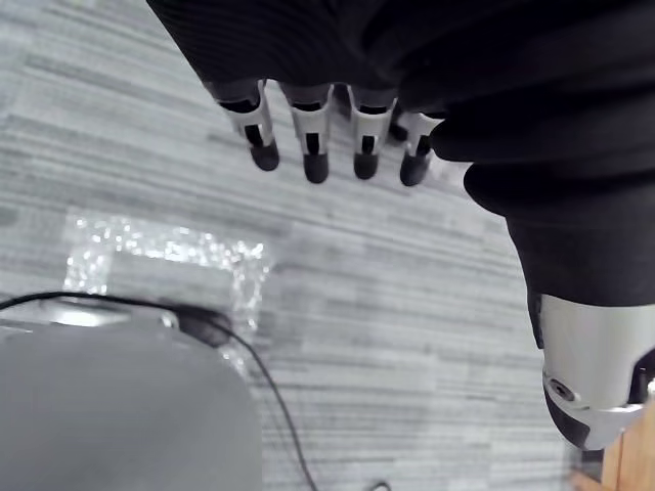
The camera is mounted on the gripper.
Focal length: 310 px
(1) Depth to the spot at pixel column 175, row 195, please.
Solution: ~587 millimeters
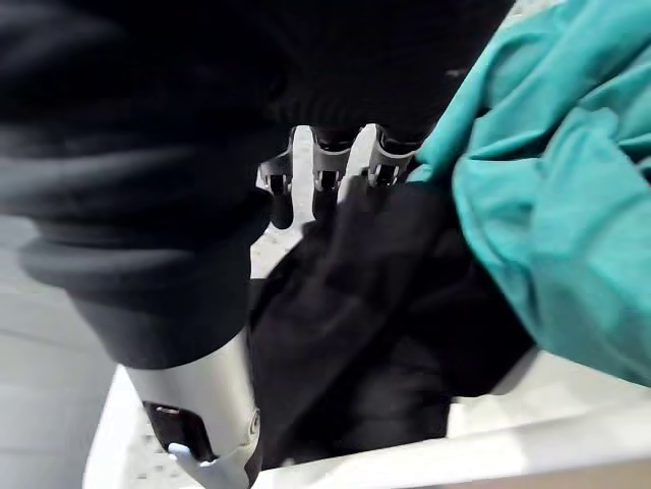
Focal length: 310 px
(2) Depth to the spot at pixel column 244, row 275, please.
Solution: ~61 millimeters
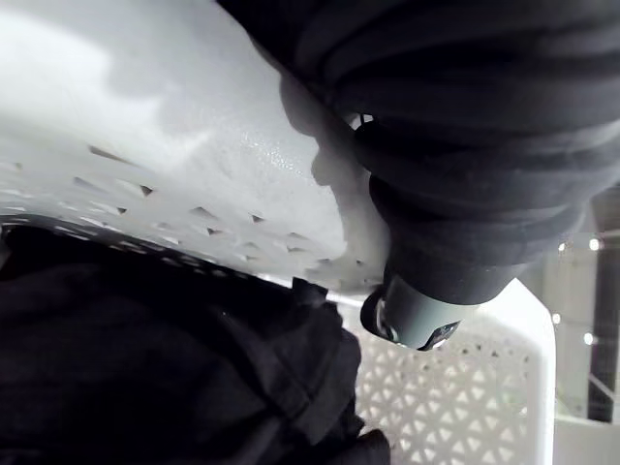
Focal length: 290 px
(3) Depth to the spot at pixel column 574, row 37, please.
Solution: ~38 millimeters
